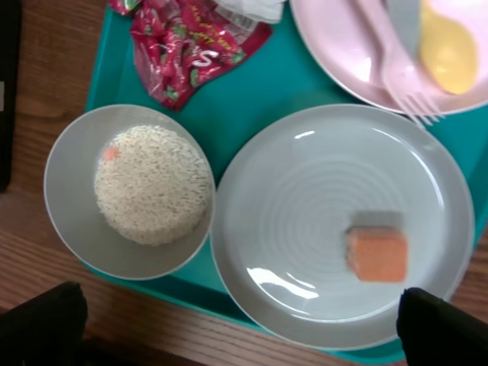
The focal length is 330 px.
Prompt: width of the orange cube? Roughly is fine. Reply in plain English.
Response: I'd estimate 4 centimeters.

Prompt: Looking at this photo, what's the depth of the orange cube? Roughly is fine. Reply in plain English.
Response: That's 23 centimeters.

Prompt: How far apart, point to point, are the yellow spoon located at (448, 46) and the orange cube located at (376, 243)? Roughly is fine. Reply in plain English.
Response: It comes to 14 centimeters.

